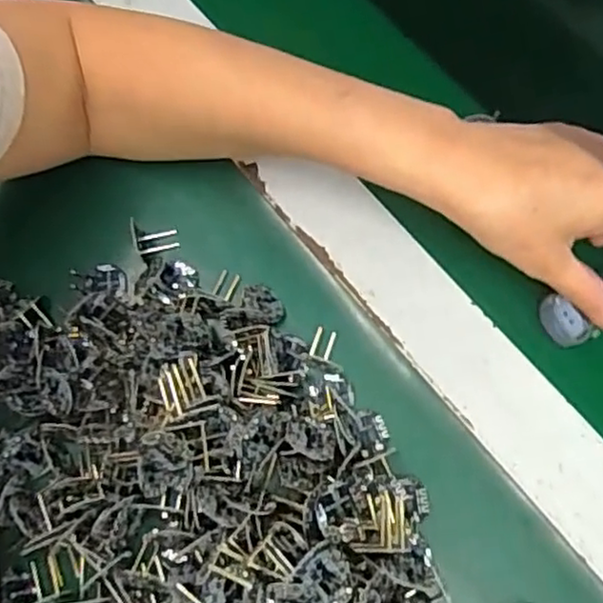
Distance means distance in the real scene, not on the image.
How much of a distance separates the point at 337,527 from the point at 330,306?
0.371 ft

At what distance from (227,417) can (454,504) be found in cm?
12.2

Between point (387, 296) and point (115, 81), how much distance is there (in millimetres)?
184

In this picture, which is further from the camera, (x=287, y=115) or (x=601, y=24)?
(x=601, y=24)

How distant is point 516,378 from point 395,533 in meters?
0.102

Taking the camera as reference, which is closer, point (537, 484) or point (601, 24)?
point (537, 484)

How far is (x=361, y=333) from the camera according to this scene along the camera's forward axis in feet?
1.201

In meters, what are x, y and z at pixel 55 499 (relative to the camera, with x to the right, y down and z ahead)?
(-0.119, 0.095, 0.353)

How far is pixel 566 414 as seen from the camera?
344 mm

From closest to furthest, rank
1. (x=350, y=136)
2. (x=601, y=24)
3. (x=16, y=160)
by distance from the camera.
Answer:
1. (x=350, y=136)
2. (x=16, y=160)
3. (x=601, y=24)

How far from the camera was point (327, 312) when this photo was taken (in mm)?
370

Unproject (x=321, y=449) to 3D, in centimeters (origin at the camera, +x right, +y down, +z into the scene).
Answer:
(1.0, 6.6, 31.7)

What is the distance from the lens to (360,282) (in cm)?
37.6

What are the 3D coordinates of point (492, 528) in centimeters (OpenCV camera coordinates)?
(9.5, 11.1, 33.9)

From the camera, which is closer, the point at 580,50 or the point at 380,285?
the point at 380,285

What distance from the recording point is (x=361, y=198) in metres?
0.384

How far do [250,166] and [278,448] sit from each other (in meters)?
0.163

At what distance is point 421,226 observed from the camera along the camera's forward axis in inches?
14.79

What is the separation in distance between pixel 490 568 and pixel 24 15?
36.1cm

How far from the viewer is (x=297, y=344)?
14.33 inches

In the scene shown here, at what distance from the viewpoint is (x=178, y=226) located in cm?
39.5

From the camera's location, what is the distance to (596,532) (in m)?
0.330

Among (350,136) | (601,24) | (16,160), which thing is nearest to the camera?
(350,136)
